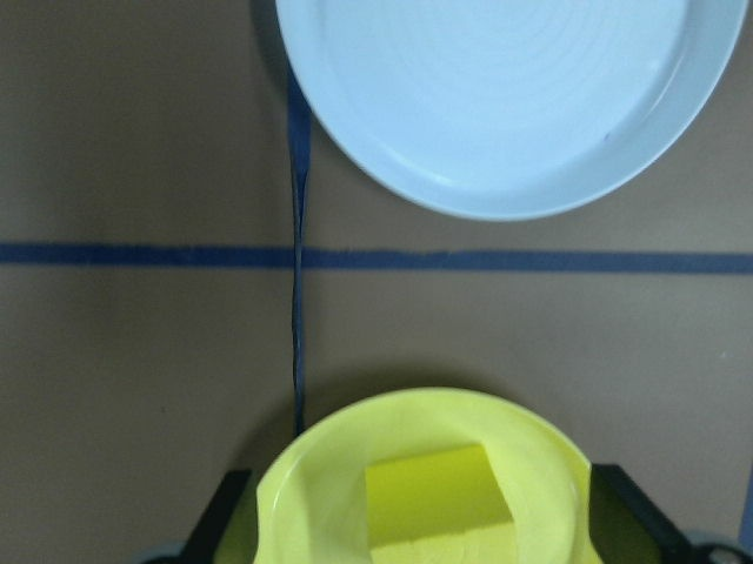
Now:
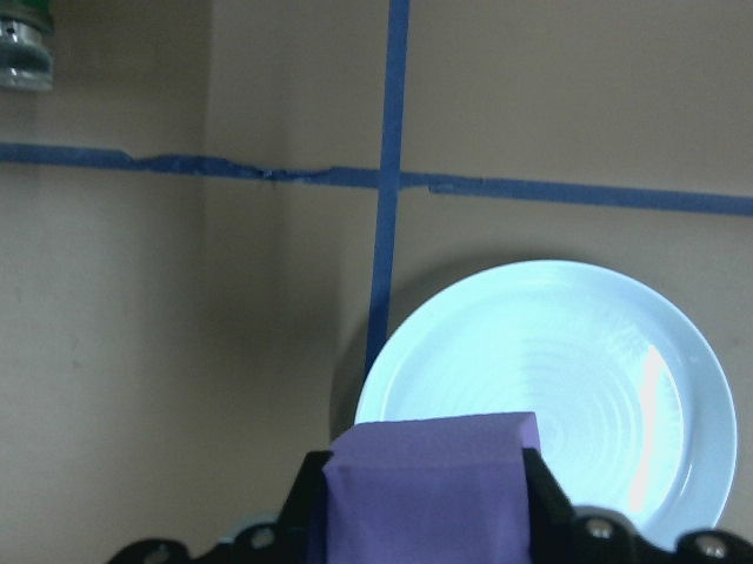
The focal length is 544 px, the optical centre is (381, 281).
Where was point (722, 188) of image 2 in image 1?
out of view
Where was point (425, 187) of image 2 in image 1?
out of view
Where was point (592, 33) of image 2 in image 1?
out of view
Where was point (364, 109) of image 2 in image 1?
out of view
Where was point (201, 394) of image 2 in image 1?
[86, 37]
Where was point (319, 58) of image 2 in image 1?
out of view
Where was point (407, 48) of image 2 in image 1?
out of view
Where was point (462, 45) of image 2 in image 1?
out of view
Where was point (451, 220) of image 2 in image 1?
out of view
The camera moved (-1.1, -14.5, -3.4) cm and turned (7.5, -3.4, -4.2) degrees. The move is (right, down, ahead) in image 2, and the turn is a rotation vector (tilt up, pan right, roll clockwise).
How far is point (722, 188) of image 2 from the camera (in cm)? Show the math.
Same point in image 1: out of view, so can't triangulate
Depth by eye ≈ 27.7 cm
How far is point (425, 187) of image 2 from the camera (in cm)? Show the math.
Same point in image 1: out of view, so can't triangulate
Depth by eye ≈ 28.0 cm
